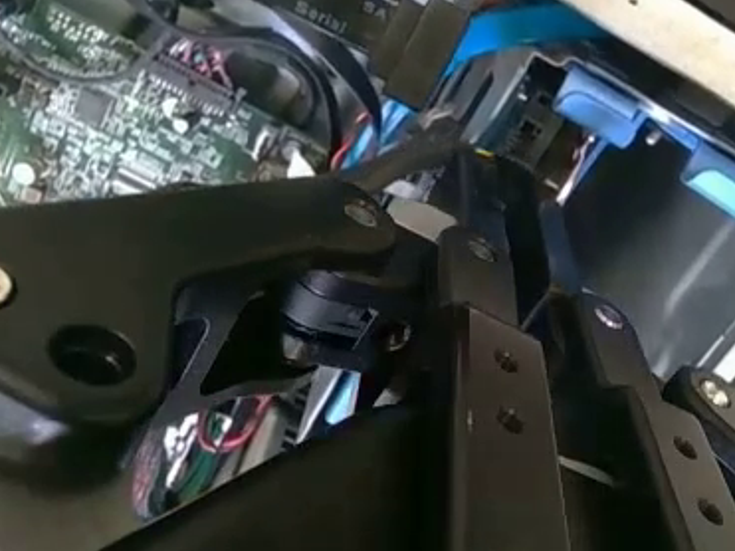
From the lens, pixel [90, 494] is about 7.3 centimeters away.
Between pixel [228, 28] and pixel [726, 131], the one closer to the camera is pixel [726, 131].
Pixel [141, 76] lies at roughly 29.7 centimeters from the camera.
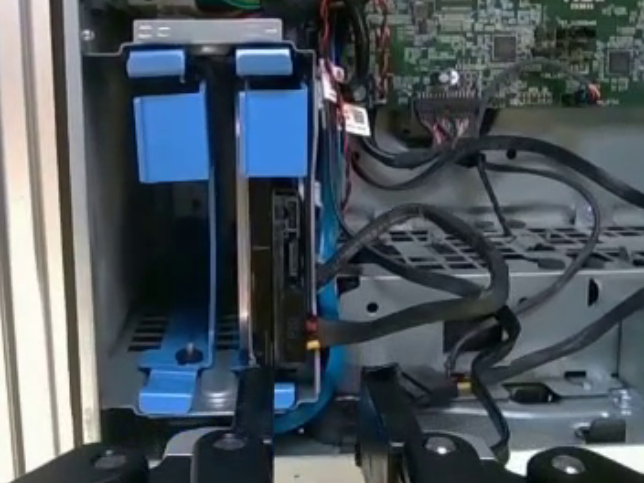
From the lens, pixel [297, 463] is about 22.4 centimeters away.
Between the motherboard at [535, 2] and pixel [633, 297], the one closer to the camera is pixel [633, 297].
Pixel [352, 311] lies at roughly 29.1 centimeters from the camera.
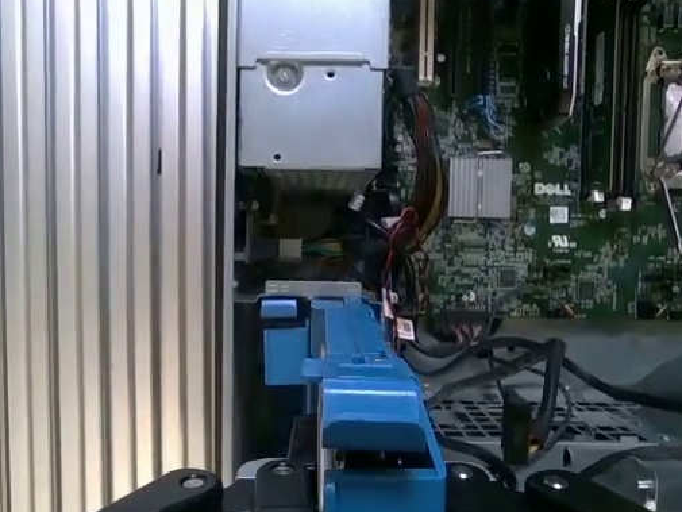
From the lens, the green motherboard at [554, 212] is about 39.0 centimeters away.
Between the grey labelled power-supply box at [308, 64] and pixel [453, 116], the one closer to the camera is the grey labelled power-supply box at [308, 64].
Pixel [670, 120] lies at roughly 39.3 centimeters from the camera.
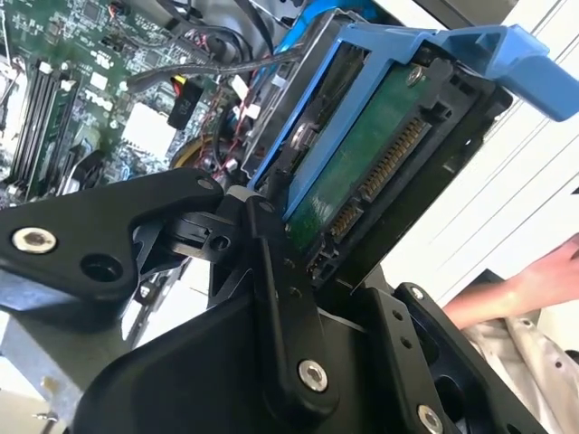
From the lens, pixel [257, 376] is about 6.8 centimeters away.
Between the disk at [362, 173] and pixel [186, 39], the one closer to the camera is the disk at [362, 173].
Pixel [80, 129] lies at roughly 36.2 centimeters from the camera.
